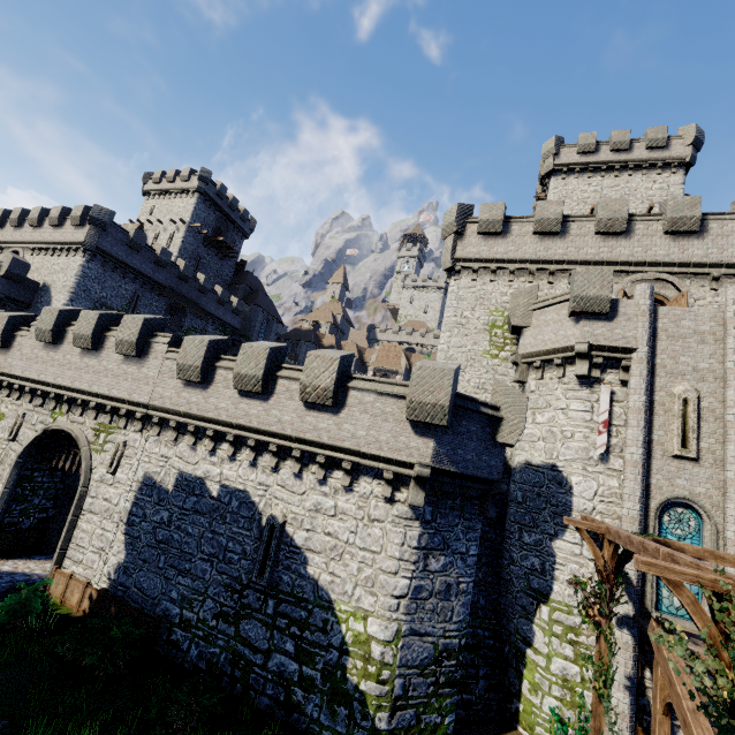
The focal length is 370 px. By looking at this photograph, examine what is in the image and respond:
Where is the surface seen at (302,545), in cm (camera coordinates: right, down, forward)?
(-224, 613, 1268)

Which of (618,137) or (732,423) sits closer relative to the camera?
(732,423)

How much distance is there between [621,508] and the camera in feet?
43.7

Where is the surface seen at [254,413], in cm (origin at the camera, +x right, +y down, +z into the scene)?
(-436, 176, 1416)

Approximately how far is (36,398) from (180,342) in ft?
29.8

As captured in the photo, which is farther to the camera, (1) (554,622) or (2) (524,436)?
(2) (524,436)

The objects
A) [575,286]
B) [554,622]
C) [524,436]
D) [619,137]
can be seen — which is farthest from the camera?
[619,137]

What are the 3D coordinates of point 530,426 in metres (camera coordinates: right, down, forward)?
(7.34, 2.68, 16.59)

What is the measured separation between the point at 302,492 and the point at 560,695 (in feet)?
36.8

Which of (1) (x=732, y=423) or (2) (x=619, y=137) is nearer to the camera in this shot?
(1) (x=732, y=423)

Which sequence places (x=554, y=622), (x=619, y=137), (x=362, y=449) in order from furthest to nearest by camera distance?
(x=619, y=137)
(x=554, y=622)
(x=362, y=449)

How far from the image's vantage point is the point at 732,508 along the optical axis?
40.1 feet

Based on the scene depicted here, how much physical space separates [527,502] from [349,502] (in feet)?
26.5

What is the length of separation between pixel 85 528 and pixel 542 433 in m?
20.0

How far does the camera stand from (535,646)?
44.7 ft

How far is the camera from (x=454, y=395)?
12.1 metres

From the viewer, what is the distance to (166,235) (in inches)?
1873

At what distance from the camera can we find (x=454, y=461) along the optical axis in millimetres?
12154

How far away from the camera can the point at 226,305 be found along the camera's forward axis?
1837 inches

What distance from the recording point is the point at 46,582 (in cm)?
1383

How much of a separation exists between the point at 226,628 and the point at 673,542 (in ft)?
46.3

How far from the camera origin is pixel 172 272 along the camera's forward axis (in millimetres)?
38792

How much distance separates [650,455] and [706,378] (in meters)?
3.60
